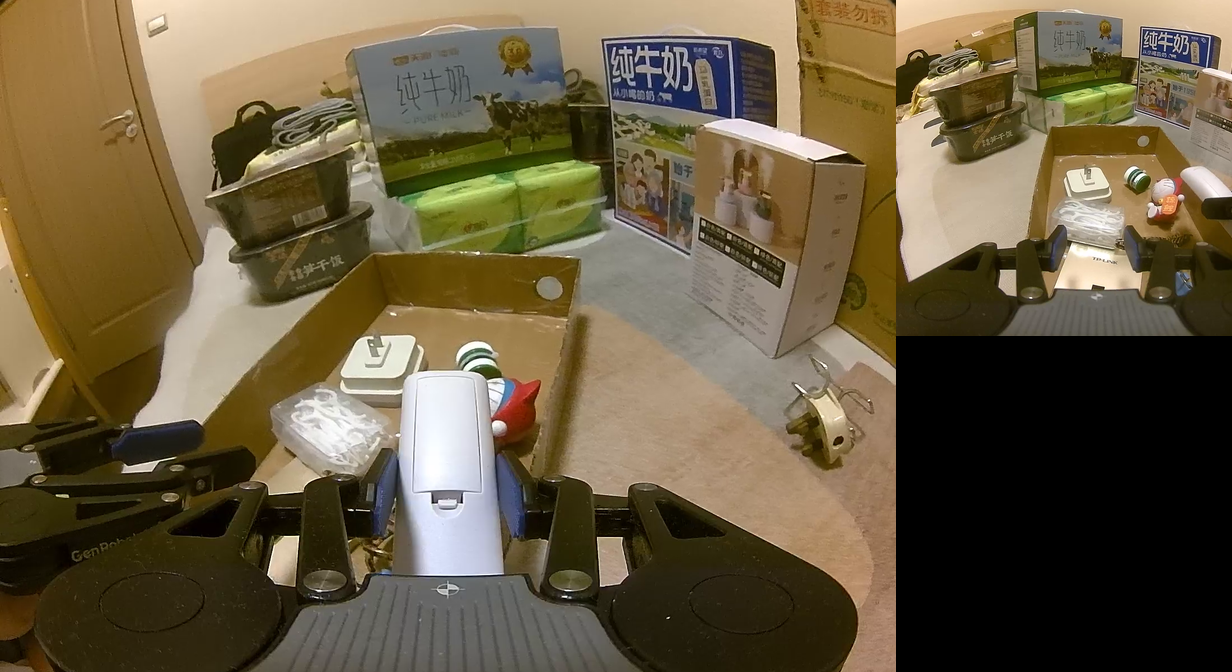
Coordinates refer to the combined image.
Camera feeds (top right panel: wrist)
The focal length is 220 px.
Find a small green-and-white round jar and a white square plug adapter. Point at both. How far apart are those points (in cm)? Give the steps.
Small green-and-white round jar: pixel (1137, 180), depth ≈ 32.9 cm
White square plug adapter: pixel (1088, 184), depth ≈ 30.9 cm
Offset in the image plane ≈ 7.3 cm
Depth offset = 32.9 − 30.9 = 2.0 cm
Straight-line distance = √(offset in the image plane² + depth offset²) = √(7.3² + 2.0²) = 7.6 cm
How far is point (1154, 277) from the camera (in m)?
0.070
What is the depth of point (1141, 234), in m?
0.274
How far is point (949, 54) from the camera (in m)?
0.768
